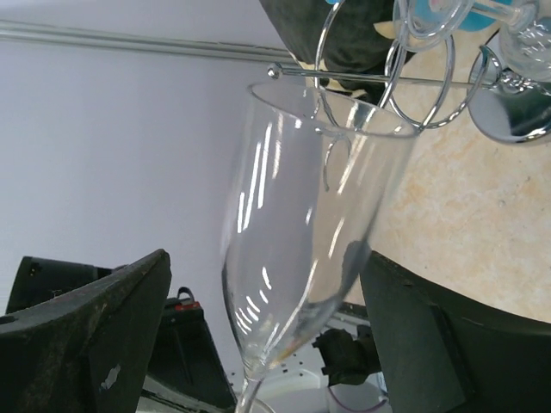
Give the 3D distance separating pixel (231, 51) and pixel (449, 400). Measure in meters.
1.004 meters
Determine whether pixel (181, 194) is located at a distance greater than 0.5 meters from the camera. (yes/no)
yes
If I'm looking through this camera, how far away is pixel (57, 398), in meters?
0.070 meters
distance from camera to pixel (449, 400), in meters?
0.077 meters
Find the depth of pixel (461, 41). Measure in meters.
0.459 meters
What's the distance from my viewpoint to pixel (89, 358), in meters?
0.082 meters
Say the depth of pixel (463, 379). Measure in meters.
0.071 meters
How long would a straight line from pixel (463, 379) to pixel (461, 41) be, in meters?
0.518 meters
